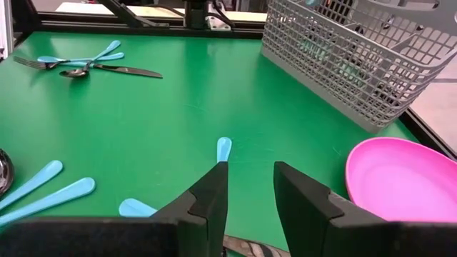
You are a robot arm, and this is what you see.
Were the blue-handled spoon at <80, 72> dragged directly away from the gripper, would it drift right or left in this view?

Left.

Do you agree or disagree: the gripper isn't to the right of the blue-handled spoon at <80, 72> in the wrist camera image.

Disagree.

